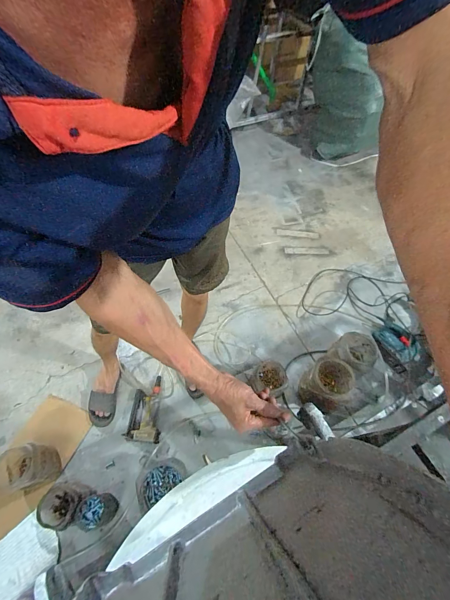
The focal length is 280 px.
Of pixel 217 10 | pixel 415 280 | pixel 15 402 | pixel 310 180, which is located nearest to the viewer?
pixel 415 280

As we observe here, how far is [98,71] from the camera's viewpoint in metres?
0.183

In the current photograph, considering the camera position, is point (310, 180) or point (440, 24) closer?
point (440, 24)

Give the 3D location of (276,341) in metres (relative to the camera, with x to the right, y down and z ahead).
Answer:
(0.249, 0.197, 1.362)

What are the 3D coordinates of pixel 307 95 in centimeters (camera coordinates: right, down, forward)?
(64.3, -158.8, 221.3)

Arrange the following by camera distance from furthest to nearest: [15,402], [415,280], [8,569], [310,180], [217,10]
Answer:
[310,180] > [15,402] > [8,569] > [217,10] > [415,280]

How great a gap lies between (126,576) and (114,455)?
0.764 m

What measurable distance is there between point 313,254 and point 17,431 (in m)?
1.649

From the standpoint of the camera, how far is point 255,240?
1711 mm

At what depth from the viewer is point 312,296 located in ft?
4.966

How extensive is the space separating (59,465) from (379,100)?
2522 mm

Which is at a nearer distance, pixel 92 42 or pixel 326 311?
pixel 92 42

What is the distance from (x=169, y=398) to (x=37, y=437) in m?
0.525

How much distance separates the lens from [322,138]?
2.138 meters

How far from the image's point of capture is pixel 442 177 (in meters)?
0.139

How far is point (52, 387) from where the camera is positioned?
1.224 metres

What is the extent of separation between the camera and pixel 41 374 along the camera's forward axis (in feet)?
4.126

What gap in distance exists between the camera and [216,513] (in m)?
0.439

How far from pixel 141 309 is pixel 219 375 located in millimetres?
178

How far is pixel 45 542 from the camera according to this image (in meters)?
0.975

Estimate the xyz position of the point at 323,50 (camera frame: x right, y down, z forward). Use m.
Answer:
(0.629, -1.602, 1.825)

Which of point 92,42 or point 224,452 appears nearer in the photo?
point 92,42

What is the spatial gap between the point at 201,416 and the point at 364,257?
1244 mm
